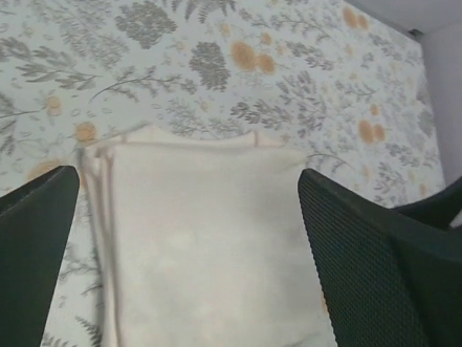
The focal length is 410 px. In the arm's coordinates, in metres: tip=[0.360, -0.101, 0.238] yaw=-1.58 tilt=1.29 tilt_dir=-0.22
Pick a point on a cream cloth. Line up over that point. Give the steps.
Cream cloth: at (212, 286)
Spot straight below the gripper: (19, 226)
Gap right in the picture ≈ 0.170 m
Gap up in the picture ≈ -0.044 m
Picture right, in the arm's axes = (cos(yaw), sin(yaw)) = (cos(-1.58), sin(-1.58)) = (-0.009, -1.000)
Picture up, in the arm's axes = (-sin(yaw), cos(yaw)) = (1.000, -0.009)
Move = gap right × picture right + gap up × picture up = 0.170 × (-0.009, -1.000) + (-0.044) × (1.000, -0.009) = (-0.046, -0.170) m
New position = tip + move = (0.360, -0.101) + (-0.046, -0.170) = (0.314, -0.271) m
Distance to move = √((-0.046)² + (-0.170)²) = 0.176 m
Lined up before moving (within 0.02 m)? 0.176 ≥ 0.02, so no
